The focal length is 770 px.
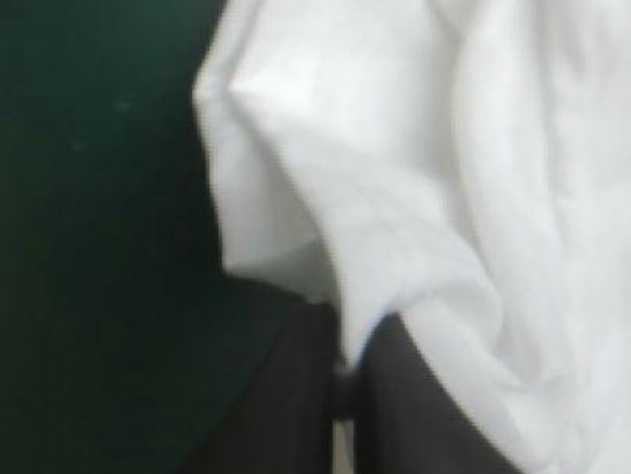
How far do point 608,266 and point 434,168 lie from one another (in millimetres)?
52

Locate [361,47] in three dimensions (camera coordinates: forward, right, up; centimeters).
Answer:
(17.8, 1.1, 4.4)

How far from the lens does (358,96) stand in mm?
179

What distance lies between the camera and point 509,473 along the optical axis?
0.250 feet

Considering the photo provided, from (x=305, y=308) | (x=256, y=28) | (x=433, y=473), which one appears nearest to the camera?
(x=433, y=473)

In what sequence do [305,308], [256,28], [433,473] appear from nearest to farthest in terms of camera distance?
[433,473], [305,308], [256,28]

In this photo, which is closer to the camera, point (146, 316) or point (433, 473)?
point (433, 473)

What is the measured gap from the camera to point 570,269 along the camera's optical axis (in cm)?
19.0

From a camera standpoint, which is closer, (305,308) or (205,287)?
(305,308)

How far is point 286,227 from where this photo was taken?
17.3 centimetres

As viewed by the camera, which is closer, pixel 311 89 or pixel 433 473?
pixel 433 473

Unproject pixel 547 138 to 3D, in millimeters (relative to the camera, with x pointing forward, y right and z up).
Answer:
(185, 56, 24)

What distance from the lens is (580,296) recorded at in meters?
0.191

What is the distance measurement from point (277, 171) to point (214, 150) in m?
0.015

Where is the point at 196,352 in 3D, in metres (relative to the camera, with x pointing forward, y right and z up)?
(0.191, -0.029, -0.027)

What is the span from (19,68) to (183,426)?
92 millimetres

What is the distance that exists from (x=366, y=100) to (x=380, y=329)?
8.4 centimetres

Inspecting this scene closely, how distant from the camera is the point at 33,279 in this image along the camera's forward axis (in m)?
0.182

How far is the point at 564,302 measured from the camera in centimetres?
18.8

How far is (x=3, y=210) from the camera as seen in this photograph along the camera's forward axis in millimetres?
177

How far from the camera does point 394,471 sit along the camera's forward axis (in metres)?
0.076

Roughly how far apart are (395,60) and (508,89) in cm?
2.8
